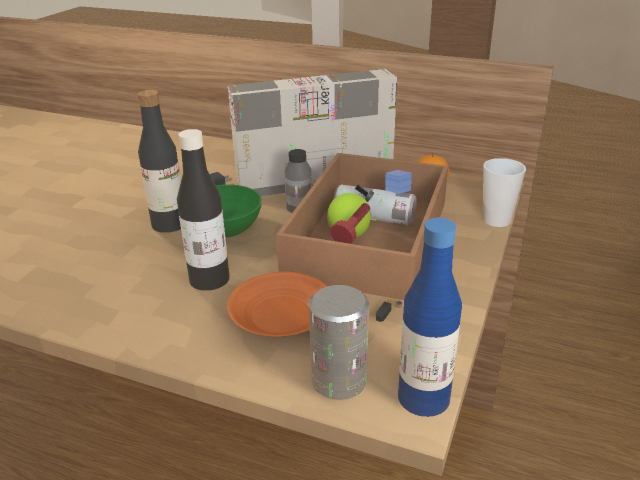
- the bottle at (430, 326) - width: 5.9 cm.
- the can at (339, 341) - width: 6.3 cm.
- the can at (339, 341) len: 13.2 cm.
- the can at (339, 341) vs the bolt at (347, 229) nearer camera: The can.
